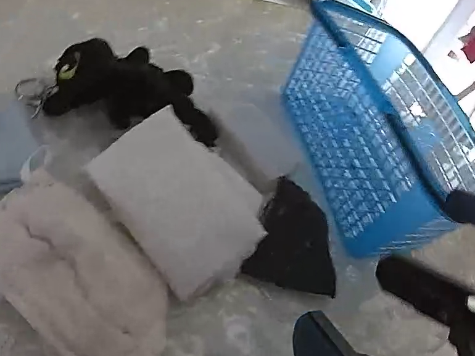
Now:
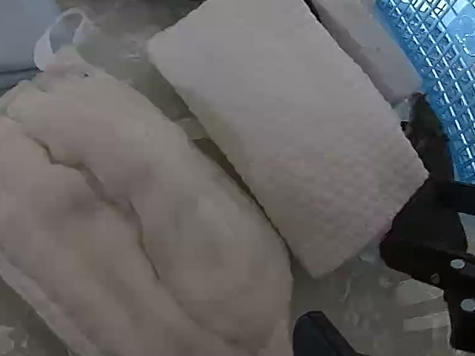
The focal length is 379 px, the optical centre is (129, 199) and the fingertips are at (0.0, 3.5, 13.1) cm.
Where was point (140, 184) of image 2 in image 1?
[76, 247]
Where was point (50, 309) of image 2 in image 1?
[29, 314]
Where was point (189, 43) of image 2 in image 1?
[110, 164]
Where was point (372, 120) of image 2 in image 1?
[221, 207]
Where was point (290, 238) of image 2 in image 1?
[167, 276]
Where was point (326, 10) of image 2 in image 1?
[221, 120]
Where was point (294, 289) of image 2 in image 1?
[169, 304]
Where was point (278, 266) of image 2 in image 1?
[159, 291]
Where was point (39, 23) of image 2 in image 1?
[23, 150]
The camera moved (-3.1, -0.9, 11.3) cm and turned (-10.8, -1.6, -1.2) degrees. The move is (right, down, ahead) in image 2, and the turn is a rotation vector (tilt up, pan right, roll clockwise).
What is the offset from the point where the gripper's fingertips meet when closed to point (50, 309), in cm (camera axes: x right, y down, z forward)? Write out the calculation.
In image 1: (29, 314)
Lens distortion: too large to triangulate
Estimated depth ≈ 11.6 cm
Right of the camera ≈ -2.5 cm
Down from the camera ≈ 3.5 cm
From the fingertips = (right, down, depth) − fingertips = (-2.5, 3.5, 11.6) − (0.0, 3.5, 13.1) = (-2.5, 0.0, -1.5) cm
If I closed now, would that point be between the fingertips? maybe
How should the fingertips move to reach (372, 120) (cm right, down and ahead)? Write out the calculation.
In image 1: (221, 207)
Lens distortion: too large to triangulate
Estimated depth ≈ 12.3 cm
Right of the camera ≈ 9.5 cm
Down from the camera ≈ -3.1 cm
From the fingertips = (right, down, depth) − fingertips = (9.5, -3.1, 12.3) − (0.0, 3.5, 13.1) = (9.5, -6.6, -0.8) cm
If I closed now, would that point be between the fingertips? no
